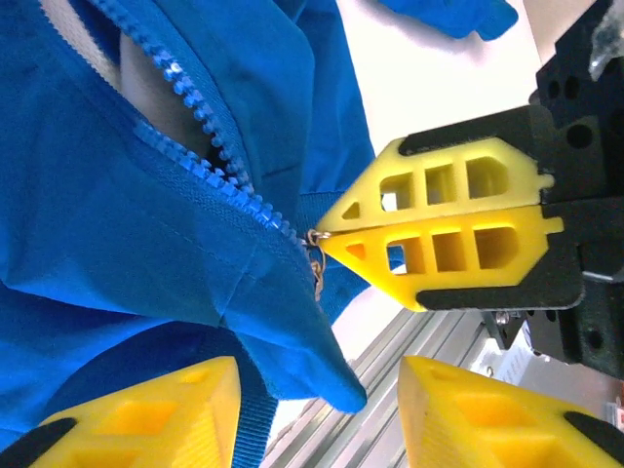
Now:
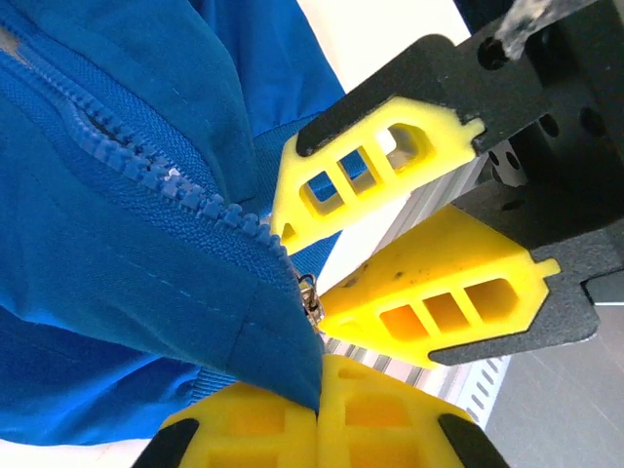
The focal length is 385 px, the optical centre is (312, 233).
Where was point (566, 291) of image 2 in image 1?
moved
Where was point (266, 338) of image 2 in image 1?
moved
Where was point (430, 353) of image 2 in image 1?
moved
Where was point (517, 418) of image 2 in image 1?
out of view
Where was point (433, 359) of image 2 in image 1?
moved
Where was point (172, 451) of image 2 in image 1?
on the gripper
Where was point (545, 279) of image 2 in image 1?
moved
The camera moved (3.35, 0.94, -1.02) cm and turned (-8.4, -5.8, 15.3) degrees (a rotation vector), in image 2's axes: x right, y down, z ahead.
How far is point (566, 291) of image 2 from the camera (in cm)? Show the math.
In image 1: it moved, so can't triangulate
Estimated depth: about 8.4 cm
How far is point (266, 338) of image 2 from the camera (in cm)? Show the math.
In image 1: it moved, so can't triangulate
Estimated depth: about 6.9 cm
